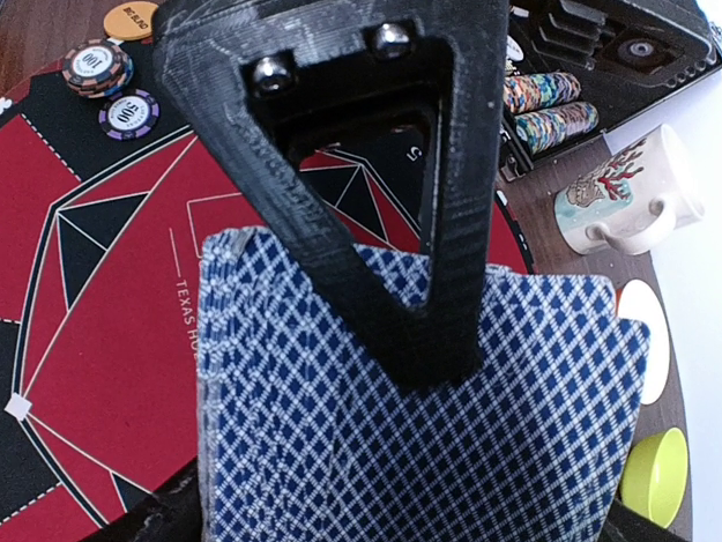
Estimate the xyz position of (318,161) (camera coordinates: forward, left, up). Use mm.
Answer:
(256, 29, 74)

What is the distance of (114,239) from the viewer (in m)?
0.189

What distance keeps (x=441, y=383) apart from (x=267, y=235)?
1.66 inches

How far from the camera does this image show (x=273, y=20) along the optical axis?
5.5 centimetres

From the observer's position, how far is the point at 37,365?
6.04 inches

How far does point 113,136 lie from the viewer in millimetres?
198

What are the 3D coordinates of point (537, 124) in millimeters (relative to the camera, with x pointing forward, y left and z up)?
(316, -161, 134)

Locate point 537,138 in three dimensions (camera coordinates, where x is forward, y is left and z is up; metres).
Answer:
(0.312, -0.158, 0.119)

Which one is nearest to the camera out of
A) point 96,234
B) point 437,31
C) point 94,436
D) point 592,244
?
point 437,31

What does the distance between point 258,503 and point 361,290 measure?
0.047 meters

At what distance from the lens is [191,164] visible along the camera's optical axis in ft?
0.715

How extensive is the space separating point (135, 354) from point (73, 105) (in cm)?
16.5

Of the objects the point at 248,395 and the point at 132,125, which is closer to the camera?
the point at 248,395

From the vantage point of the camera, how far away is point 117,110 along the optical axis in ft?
0.659

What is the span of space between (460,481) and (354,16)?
0.088 metres

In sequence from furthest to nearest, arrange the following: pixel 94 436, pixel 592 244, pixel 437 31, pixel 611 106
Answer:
1. pixel 611 106
2. pixel 592 244
3. pixel 94 436
4. pixel 437 31

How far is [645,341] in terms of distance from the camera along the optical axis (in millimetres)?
61

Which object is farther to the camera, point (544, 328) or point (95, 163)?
point (95, 163)

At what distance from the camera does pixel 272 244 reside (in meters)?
0.069

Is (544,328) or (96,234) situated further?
(96,234)

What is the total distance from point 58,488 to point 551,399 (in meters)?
0.226

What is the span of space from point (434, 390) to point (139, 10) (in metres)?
0.326

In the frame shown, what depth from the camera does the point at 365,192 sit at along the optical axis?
0.265 meters
